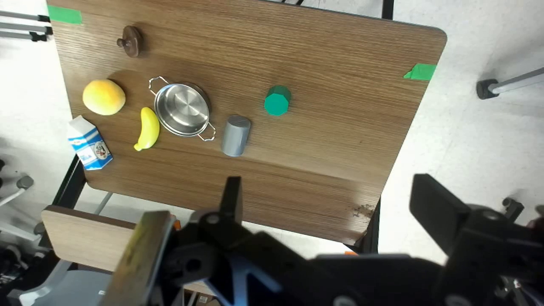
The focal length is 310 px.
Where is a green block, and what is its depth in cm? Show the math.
Pixel: (278, 97)
Edges: (266, 97), (288, 103)
Apparent span = sqrt((288 - 266)^2 + (103 - 97)^2) = 23 px
Actual span ≈ 3.8 cm
Distance = focal length * actual span / apparent span = 310 * 3.8 / 23 = 51.2 cm
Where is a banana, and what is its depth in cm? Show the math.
Pixel: (150, 121)
Edges: (144, 148), (152, 110)
Apparent span = sqrt((152 - 144)^2 + (148 - 110)^2) = 39 px
Actual span ≈ 7.5 cm
Distance = focal length * actual span / apparent span = 310 * 7.5 / 39 = 59.6 cm
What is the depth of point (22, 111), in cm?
161.5
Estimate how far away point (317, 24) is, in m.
0.46
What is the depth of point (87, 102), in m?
0.54
